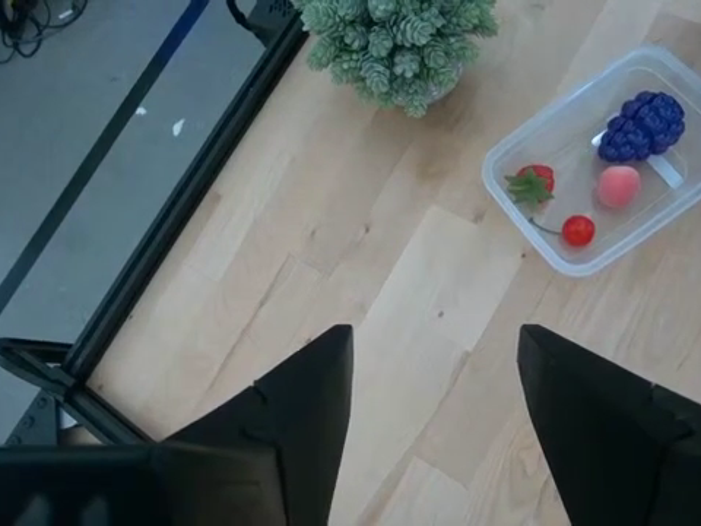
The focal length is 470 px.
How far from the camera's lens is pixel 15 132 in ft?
6.064

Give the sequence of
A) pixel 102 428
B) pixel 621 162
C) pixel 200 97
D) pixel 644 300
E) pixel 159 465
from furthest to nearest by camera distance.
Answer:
1. pixel 200 97
2. pixel 102 428
3. pixel 621 162
4. pixel 644 300
5. pixel 159 465

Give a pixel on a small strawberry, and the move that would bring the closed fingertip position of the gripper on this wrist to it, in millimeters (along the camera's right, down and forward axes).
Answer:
(530,184), offset (123, -82, 257)

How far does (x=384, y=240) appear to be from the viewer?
0.422m

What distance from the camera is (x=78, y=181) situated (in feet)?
5.572

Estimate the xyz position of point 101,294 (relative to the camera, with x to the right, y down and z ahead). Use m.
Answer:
(-0.774, 0.099, 1.552)

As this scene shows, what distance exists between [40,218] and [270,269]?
160.6 cm

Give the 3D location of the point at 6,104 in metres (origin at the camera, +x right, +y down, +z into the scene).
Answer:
(-1.283, -0.594, 1.897)

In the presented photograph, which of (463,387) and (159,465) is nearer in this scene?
(159,465)

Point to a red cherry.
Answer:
(577, 231)

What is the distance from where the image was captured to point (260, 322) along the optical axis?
43.9 centimetres

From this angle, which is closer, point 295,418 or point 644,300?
point 295,418

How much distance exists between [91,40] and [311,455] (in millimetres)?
2186

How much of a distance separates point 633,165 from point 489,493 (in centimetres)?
28.8

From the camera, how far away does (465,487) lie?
1.165 feet

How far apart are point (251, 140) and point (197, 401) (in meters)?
0.255

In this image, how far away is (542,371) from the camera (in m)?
0.088

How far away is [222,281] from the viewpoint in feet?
1.508

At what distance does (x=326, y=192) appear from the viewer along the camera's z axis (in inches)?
17.72
